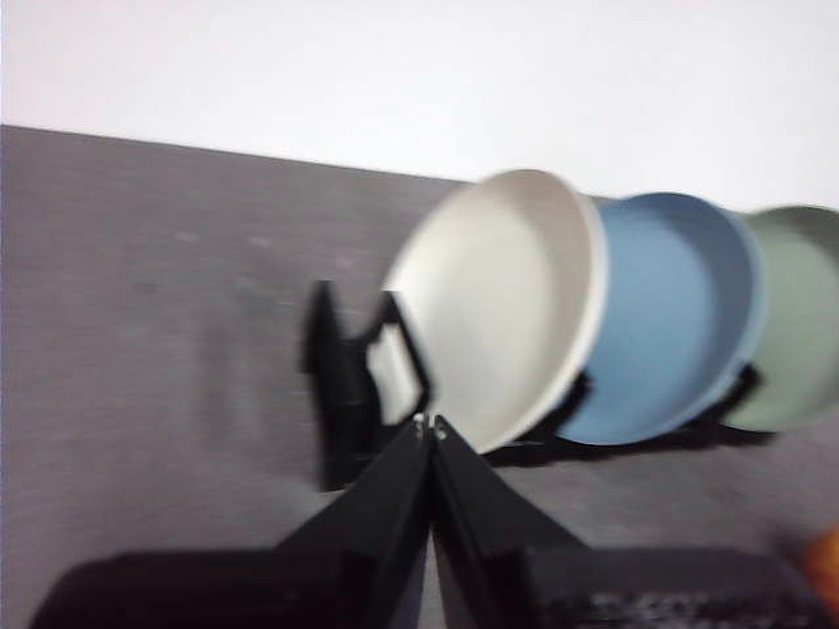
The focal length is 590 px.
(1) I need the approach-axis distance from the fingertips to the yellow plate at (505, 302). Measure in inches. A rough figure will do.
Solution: Estimated 11 in.
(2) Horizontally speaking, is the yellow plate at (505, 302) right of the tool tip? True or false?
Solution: True.
